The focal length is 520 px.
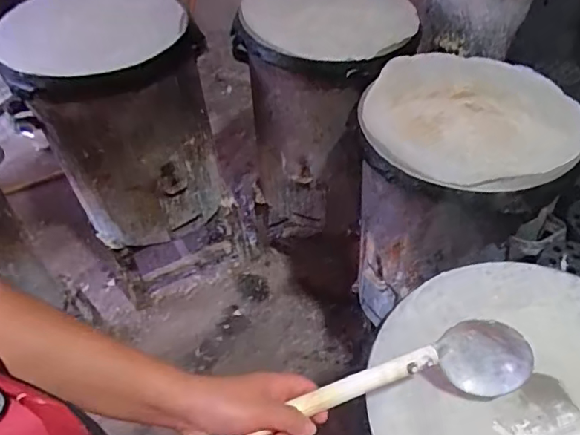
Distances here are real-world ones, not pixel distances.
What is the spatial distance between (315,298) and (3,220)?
2.745ft

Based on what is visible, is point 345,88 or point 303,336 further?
point 303,336

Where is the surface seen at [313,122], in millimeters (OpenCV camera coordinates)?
(57, -212, 1187)

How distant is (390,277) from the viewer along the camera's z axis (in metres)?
1.010

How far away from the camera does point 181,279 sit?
5.428ft

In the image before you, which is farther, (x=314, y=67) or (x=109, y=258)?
(x=109, y=258)

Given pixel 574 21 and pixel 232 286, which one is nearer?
pixel 574 21

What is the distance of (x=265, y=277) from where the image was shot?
166.4cm

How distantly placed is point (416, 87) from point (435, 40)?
50.7cm

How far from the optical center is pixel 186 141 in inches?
50.55

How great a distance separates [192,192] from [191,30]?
1.243 feet

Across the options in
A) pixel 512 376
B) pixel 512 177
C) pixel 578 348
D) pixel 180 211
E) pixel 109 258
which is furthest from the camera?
pixel 109 258

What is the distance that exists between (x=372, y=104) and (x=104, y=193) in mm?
720

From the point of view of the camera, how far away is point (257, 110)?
4.395 feet

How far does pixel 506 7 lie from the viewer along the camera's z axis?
4.260ft

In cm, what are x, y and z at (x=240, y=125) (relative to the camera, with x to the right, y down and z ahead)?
(-18.9, -36.1, 210.7)

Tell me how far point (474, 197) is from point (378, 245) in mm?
272

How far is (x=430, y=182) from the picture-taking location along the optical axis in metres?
0.781

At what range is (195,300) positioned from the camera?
5.442ft

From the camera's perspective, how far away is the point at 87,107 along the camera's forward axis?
114.8cm

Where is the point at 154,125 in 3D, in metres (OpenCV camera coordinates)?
(-0.305, -0.207, 1.245)

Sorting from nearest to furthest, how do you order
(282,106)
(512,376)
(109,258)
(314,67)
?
(512,376) → (314,67) → (282,106) → (109,258)

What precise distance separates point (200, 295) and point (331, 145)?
74.5 cm
